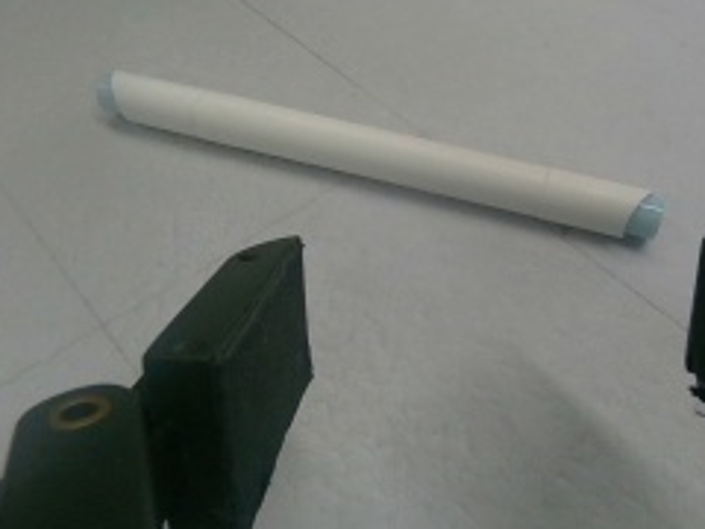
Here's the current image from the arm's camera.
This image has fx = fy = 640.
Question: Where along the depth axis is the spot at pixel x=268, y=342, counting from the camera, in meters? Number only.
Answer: 0.082

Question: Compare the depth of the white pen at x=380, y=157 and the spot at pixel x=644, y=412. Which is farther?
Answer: white pen at x=380, y=157

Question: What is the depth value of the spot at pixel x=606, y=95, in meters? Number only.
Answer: 0.183

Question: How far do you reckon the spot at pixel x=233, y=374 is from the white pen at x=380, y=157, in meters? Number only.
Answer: 0.098

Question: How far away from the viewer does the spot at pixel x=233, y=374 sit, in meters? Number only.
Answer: 0.070

